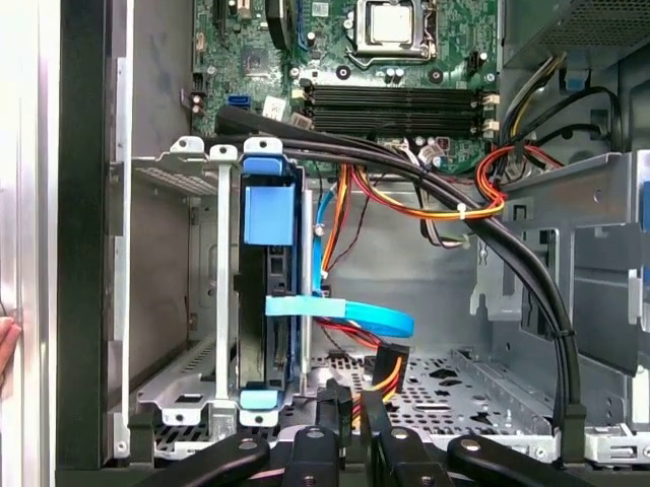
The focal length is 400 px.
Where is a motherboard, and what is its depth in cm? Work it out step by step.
Pixel: (393, 70)
Edge pixels: (193, 87), (496, 87)
Apparent span = 496 - 193 = 303 px
Physical span ≈ 24.2 cm
Depth = focal length × physical span / apparent span = 400 × 24.2 / 303 = 31.9 cm
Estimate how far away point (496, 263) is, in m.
0.28
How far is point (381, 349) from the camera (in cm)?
19.6
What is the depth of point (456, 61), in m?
0.32
